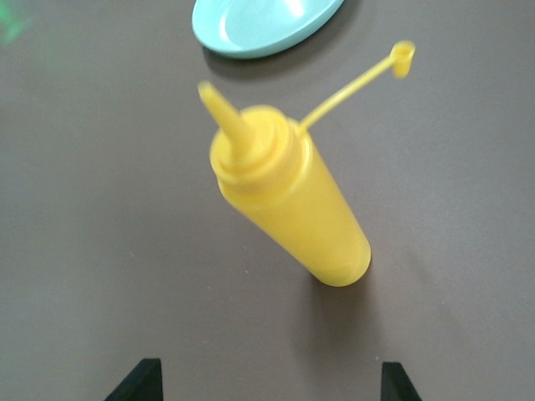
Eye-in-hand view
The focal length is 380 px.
gripper pushed 600 mm where it points... still short of the mint-green plate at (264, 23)? Return a boolean.
=> False
To aim at the yellow squeeze bottle, where should the TCP go, across and up or down? A rough figure will do.
=> 6 mm right; 75 mm up.
Horizontal alignment with the mint-green plate requires moving which way, left or right?
=> Left.
